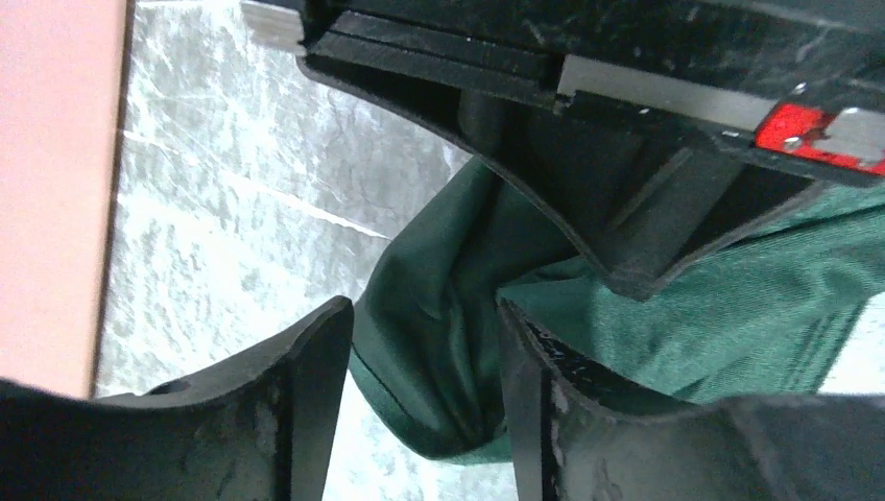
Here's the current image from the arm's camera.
In camera coordinates, the cloth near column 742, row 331 has a depth of 13.7 cm.
To grasp the cloth, the jaws have to slide right.
